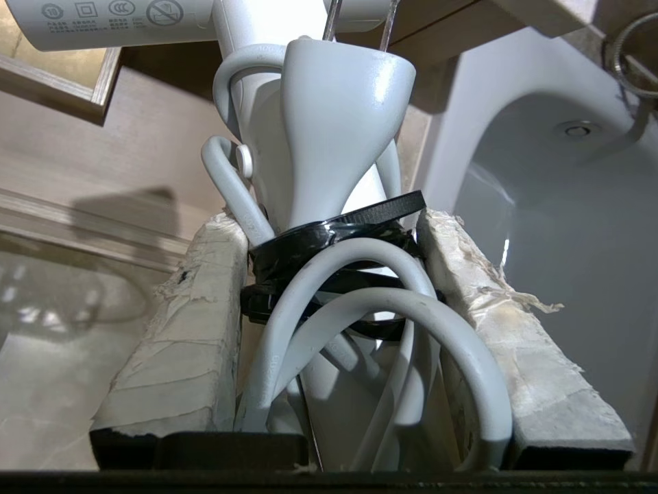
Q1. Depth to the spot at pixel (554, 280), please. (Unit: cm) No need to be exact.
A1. 112 cm

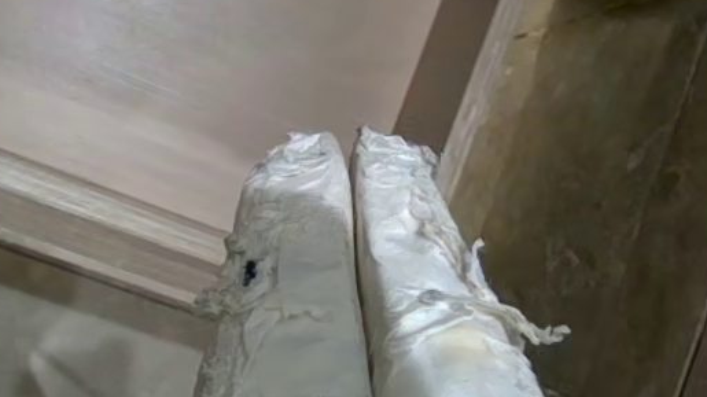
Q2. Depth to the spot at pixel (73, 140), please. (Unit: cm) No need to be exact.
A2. 62 cm

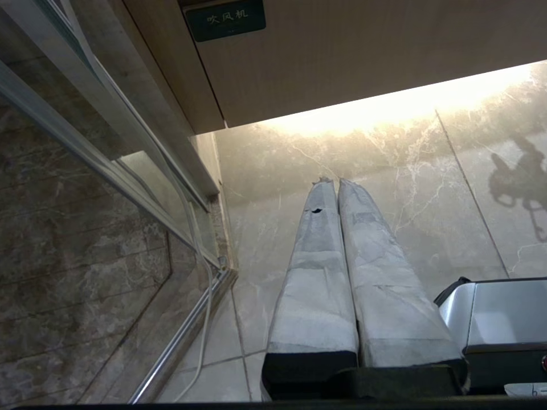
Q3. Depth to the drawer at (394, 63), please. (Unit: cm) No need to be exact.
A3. 62 cm

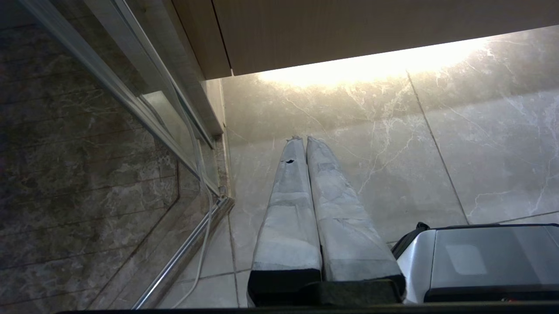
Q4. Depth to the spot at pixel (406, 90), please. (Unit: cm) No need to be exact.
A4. 82 cm

